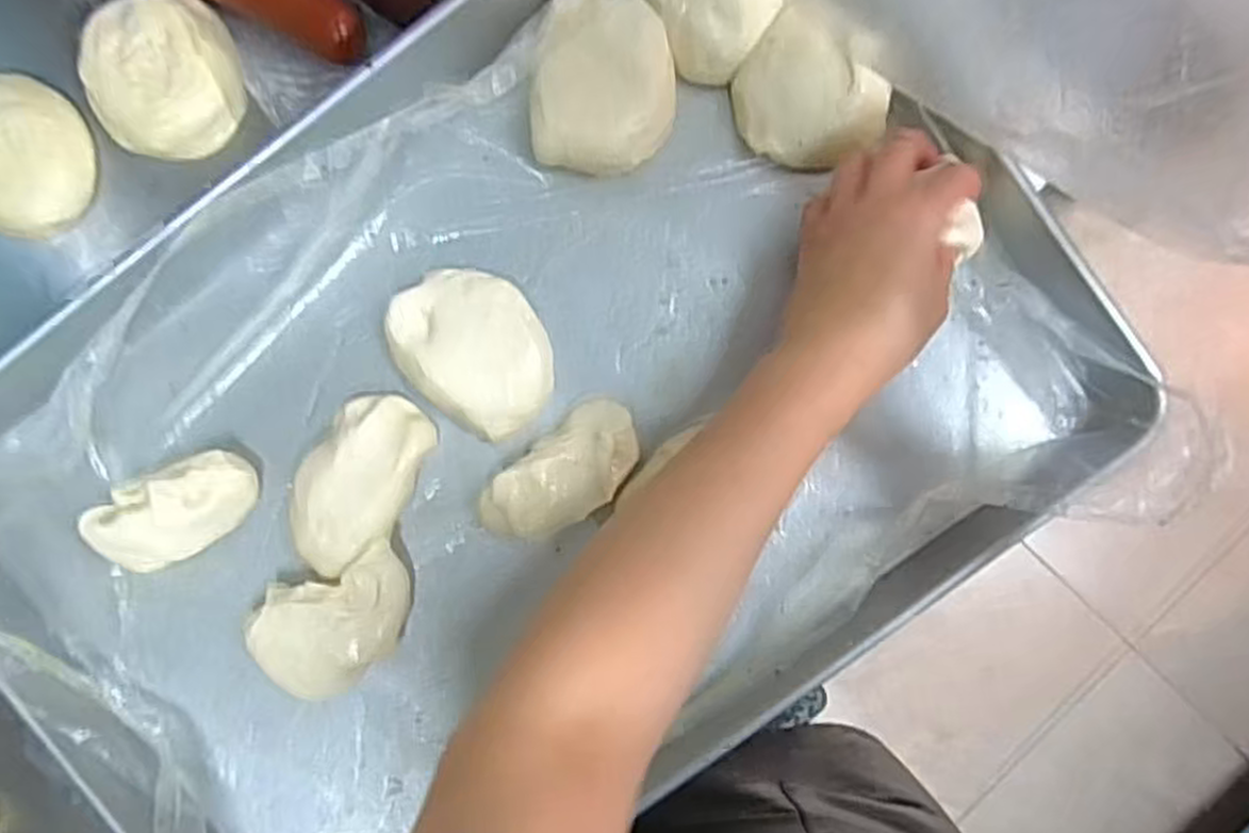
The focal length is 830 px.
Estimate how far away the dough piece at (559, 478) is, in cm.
46.4
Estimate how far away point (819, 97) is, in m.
0.423
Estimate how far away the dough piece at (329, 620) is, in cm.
47.3
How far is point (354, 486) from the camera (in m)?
0.449
